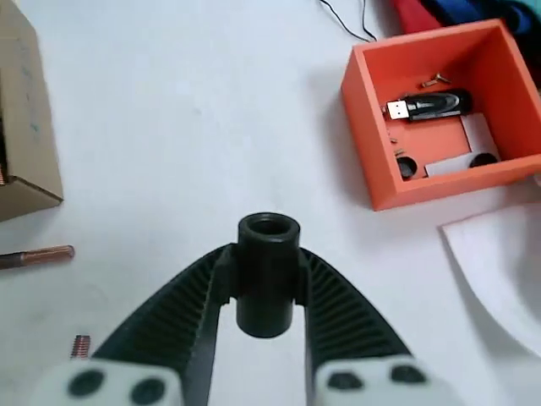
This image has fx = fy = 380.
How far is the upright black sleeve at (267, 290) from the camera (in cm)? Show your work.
Physical size ≈ 4.6 cm
Edge pixels: (267, 338), (269, 213)
Apparent size = √((269 − 267)² + (338 − 213)²) = 125 px
Depth = focal length × physical size / apparent size = 380 × 4.6 / 125 = 14.0 cm
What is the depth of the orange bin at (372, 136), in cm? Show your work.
Physical size ≈ 10.5 cm
Edge pixels: (427, 31), (460, 193)
Apparent size = √((460 − 427)² + (193 − 31)²) = 165 px
Depth = focal length × physical size / apparent size = 380 × 10.5 / 165 = 24.2 cm
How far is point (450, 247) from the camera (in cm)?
25.4
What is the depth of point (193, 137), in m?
0.279
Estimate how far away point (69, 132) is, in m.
0.281
